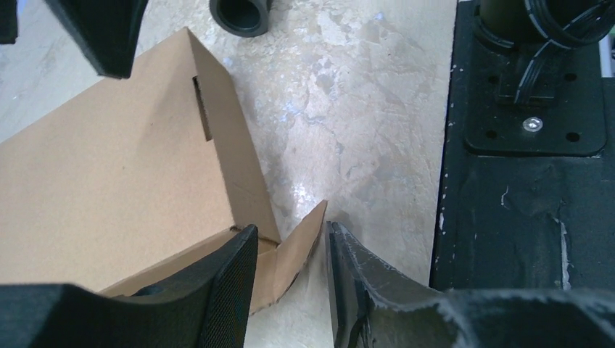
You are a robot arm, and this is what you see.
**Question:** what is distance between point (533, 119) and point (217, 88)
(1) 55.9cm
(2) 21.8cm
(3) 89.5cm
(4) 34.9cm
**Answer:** 2

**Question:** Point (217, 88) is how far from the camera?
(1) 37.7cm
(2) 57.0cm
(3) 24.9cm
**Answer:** 3

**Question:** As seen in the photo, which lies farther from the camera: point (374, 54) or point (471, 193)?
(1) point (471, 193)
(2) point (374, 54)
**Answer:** 2

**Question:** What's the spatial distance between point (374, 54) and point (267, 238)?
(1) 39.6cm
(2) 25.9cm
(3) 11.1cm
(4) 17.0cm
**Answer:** 4

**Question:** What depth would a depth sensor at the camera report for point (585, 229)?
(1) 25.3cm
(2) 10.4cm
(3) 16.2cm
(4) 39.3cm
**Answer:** 3

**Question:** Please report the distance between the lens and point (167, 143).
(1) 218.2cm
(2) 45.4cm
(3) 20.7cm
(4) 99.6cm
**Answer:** 3

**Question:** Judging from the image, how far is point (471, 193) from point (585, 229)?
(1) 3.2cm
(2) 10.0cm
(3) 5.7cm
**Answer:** 3

